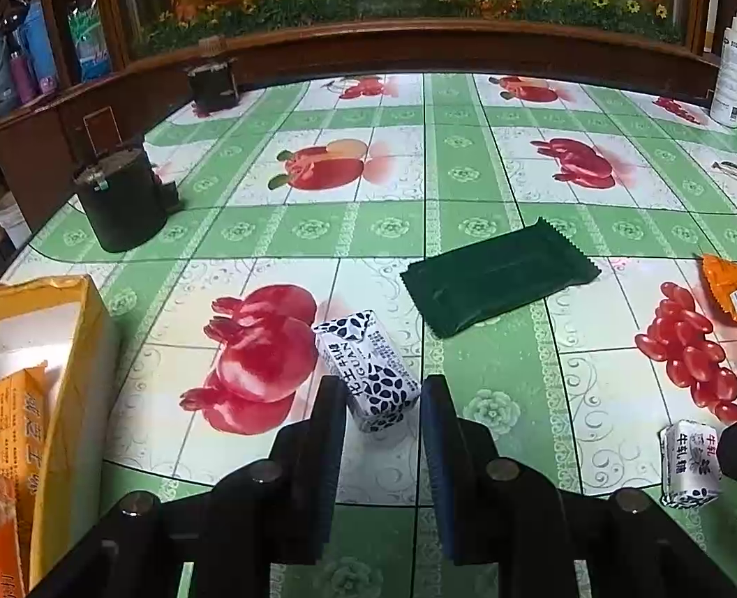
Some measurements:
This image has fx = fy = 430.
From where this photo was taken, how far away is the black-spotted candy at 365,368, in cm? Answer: 12.5 cm
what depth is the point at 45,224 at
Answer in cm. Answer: 28.3 cm
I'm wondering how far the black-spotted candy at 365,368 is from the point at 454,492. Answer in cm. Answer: 5.4 cm
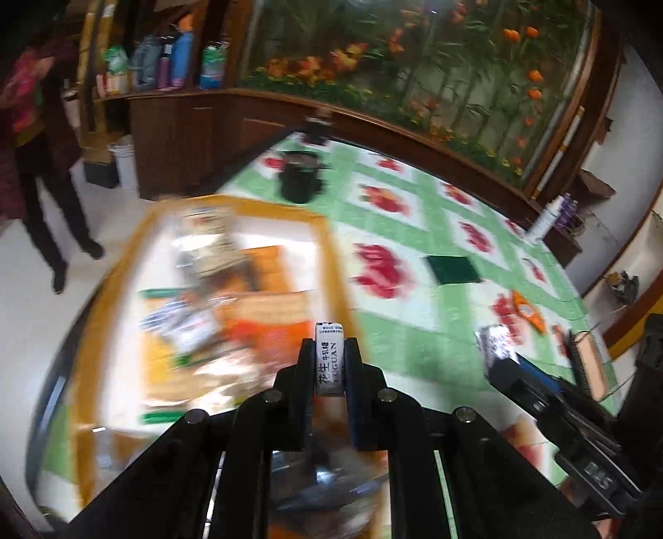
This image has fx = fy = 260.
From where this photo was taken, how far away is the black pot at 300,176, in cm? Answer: 32.0 cm
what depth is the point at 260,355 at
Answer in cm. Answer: 15.2 cm
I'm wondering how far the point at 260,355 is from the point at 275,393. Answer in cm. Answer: 7.7 cm
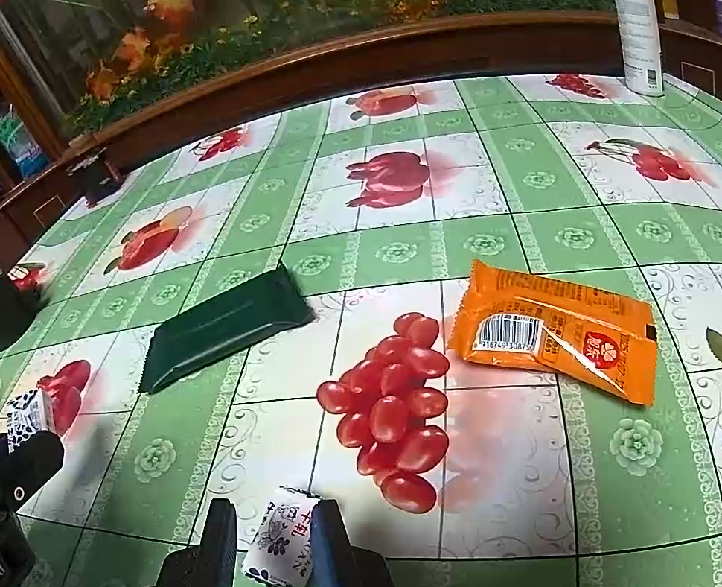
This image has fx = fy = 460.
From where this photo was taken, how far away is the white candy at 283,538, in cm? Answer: 13.6 cm
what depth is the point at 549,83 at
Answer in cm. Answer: 44.2 cm
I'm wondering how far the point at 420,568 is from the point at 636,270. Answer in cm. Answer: 17.8 cm
